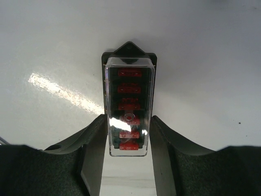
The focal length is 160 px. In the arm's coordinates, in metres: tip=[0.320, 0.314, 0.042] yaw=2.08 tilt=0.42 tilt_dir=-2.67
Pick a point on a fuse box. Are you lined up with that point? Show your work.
Fuse box: pixel (129, 94)
Spot straight below the gripper: (125, 118)
Offset right in the image ≈ 0.003 m
Offset up in the image ≈ 0.024 m
Image right, in the arm's axes = (cos(yaw), sin(yaw)) = (cos(2.08), sin(2.08)) = (-0.487, 0.873)
Image up, in the arm's axes = (-sin(yaw), cos(yaw)) = (-0.873, -0.487)
Move = offset right · image right + offset up · image up = 0.003 · (-0.487, 0.873) + 0.024 · (-0.873, -0.487) = (-0.022, -0.009) m
New position = tip + move = (0.320, 0.314) + (-0.022, -0.009) = (0.298, 0.305) m
Distance to move = √((-0.022)² + (-0.009)²) = 0.024 m
Lined up (within 0.02 m)? 0.024 ≥ 0.02, so no
